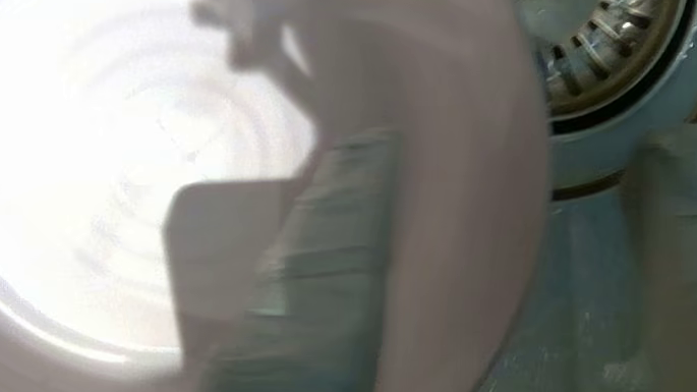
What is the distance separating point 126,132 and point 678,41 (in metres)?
0.137

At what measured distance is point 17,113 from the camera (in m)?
0.143

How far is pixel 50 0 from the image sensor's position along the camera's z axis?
0.450 feet

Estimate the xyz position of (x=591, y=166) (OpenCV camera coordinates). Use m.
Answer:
(0.064, -0.008, 0.164)

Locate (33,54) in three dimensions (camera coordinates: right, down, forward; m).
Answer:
(-0.061, -0.028, 0.139)

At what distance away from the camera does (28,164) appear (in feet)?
0.481

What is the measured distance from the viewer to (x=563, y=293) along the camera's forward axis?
0.550ft

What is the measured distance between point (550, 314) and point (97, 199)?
0.112 m

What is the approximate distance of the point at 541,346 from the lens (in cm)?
16.8

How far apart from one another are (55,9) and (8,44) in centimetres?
1.1

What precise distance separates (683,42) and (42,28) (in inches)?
5.93

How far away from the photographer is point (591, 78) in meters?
0.162

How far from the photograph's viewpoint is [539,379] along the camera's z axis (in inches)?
6.64

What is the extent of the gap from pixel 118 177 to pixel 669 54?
0.453 ft

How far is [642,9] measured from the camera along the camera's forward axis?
0.161 m

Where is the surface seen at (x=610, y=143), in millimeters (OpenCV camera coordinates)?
(69, -14, 164)

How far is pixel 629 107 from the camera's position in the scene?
163 millimetres
